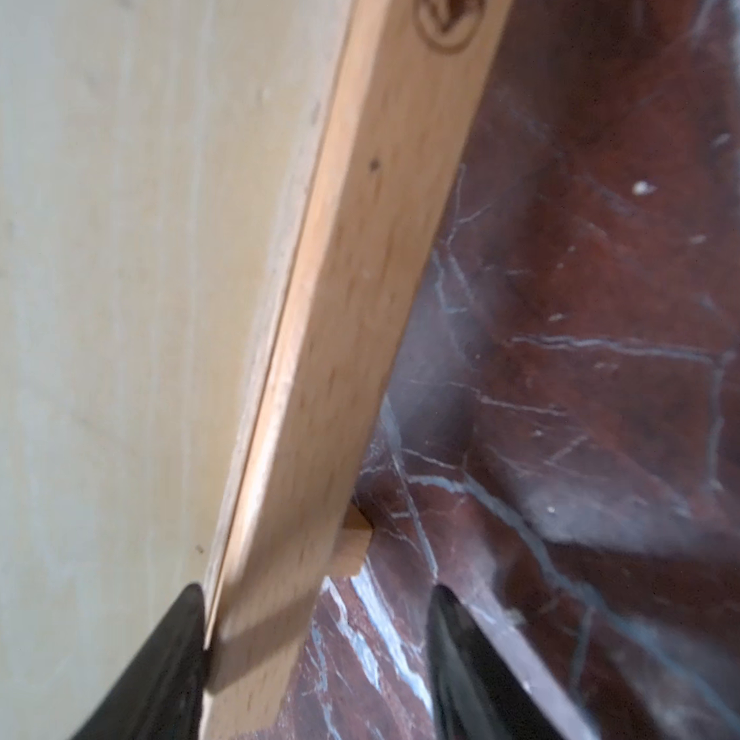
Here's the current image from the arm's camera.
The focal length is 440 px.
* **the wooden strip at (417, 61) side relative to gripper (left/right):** right
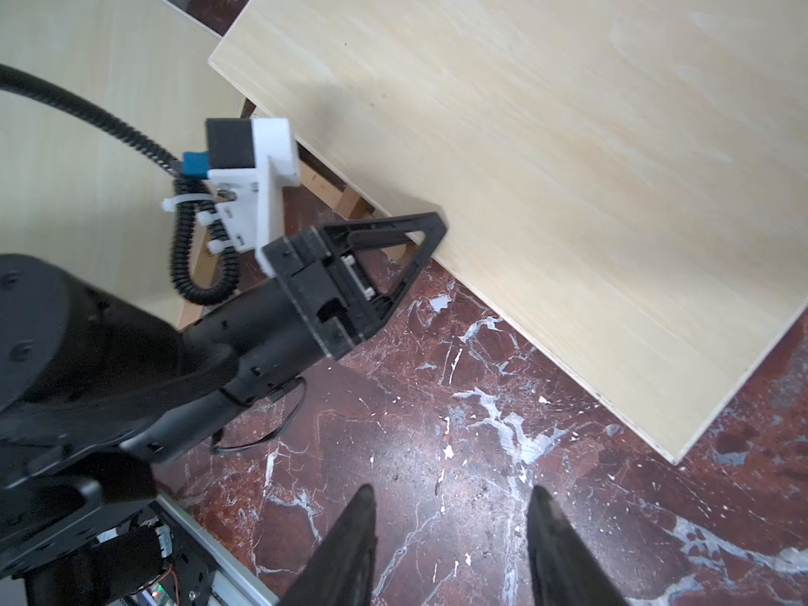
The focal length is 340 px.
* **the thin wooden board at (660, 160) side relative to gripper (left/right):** right
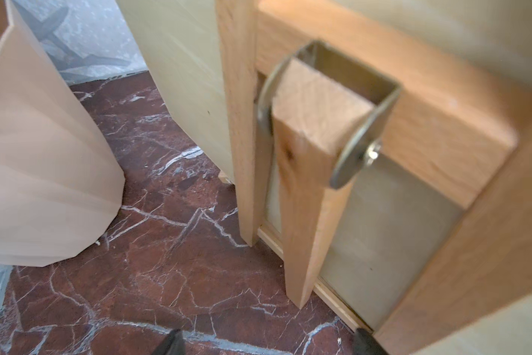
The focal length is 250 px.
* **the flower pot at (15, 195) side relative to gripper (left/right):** left
